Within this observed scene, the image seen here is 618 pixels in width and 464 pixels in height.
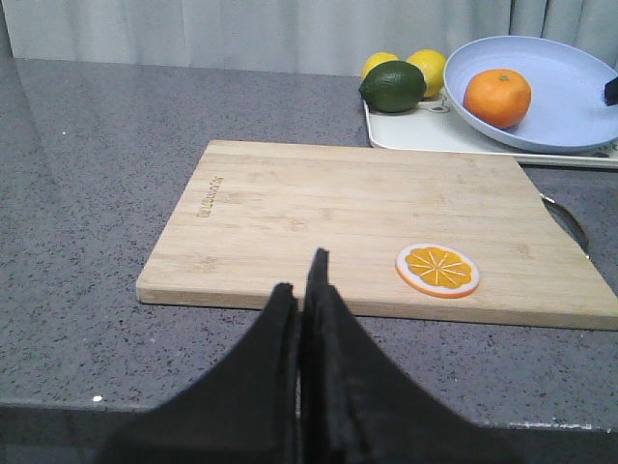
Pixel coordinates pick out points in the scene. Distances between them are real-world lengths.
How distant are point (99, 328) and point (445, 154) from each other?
0.375m

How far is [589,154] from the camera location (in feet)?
1.834

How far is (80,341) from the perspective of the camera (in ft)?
0.972

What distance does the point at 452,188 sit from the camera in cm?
44.9

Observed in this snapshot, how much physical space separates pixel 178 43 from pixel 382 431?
81.1 cm

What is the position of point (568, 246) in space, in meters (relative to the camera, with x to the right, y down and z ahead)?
(0.204, 0.029, 0.376)

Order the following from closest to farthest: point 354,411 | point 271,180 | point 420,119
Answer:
1. point 354,411
2. point 271,180
3. point 420,119

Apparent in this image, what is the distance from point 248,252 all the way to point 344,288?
0.078m

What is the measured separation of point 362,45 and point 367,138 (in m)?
0.269

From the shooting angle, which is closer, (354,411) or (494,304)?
(354,411)

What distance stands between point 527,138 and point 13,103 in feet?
2.161

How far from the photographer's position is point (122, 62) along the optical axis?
80.0 cm

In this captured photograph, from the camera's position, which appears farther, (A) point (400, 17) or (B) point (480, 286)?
(A) point (400, 17)

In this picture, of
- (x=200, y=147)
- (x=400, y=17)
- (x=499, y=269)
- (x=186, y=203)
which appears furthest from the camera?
(x=400, y=17)

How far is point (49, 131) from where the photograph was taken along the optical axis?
56.3 centimetres

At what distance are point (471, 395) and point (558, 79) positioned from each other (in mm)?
522

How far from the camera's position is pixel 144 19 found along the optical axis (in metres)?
0.761

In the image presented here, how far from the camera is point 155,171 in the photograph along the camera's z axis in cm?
48.9

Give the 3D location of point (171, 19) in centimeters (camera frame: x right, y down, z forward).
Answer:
(-22.1, -30.4, 76.0)

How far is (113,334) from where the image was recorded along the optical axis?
11.88 inches

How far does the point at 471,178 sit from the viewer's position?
1.535ft

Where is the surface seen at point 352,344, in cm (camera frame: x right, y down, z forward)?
(0.8, 2.5, 8.8)

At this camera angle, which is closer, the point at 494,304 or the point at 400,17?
the point at 494,304
